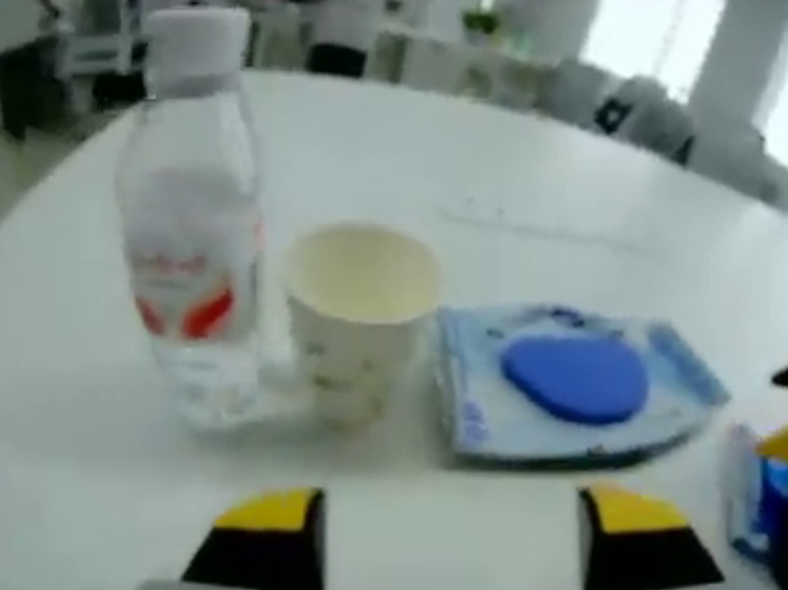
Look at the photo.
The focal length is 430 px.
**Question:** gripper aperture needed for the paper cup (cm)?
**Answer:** 5.1 cm.

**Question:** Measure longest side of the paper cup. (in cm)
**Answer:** 9.5 cm.

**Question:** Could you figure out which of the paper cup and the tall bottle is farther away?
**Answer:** The paper cup.

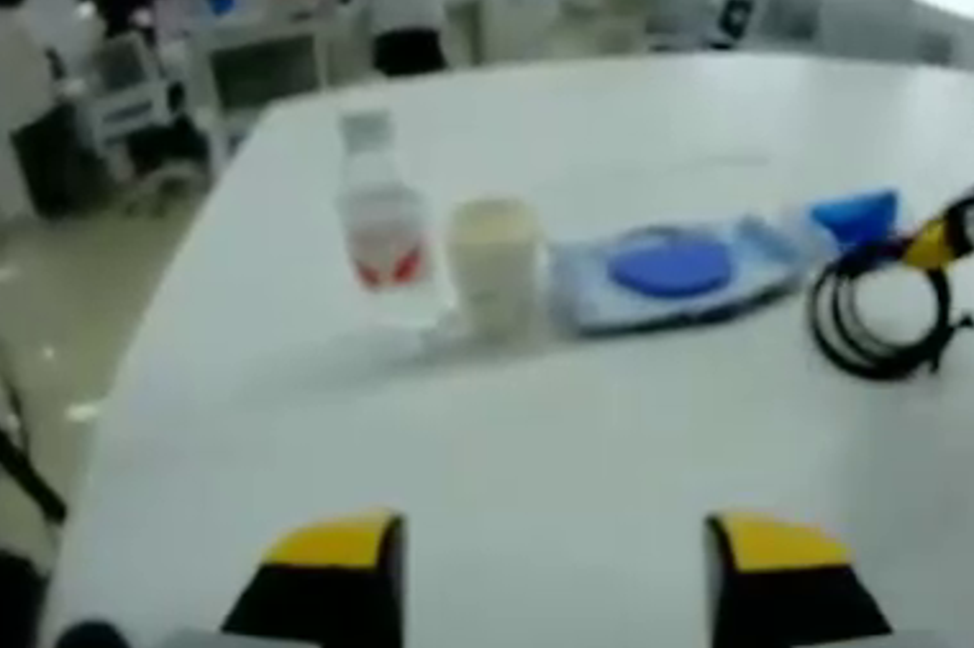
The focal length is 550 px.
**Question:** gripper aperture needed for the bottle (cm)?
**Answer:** 5.1 cm.

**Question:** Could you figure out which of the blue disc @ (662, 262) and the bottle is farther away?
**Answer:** The blue disc.

